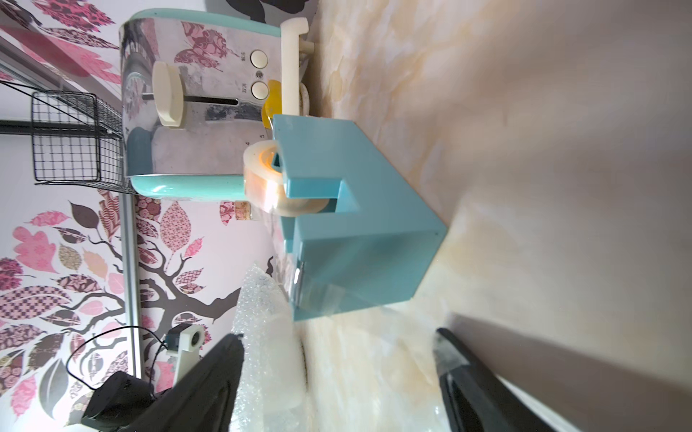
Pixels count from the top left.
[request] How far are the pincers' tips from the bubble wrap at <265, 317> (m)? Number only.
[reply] 0.310
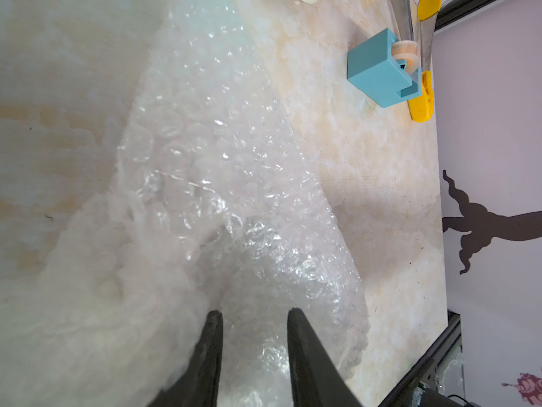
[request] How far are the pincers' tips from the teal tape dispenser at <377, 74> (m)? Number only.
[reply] 0.347
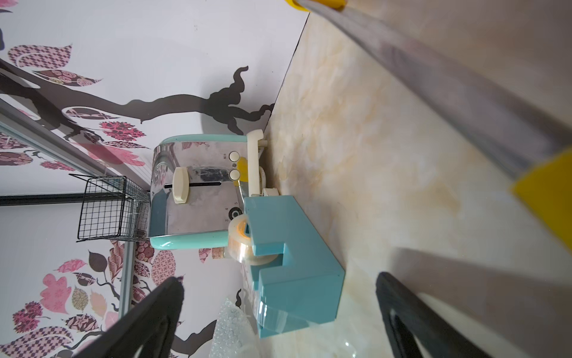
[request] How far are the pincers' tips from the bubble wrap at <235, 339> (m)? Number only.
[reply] 0.377
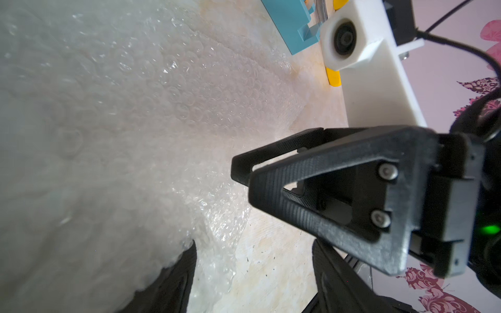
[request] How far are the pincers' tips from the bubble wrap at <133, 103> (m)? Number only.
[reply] 0.155
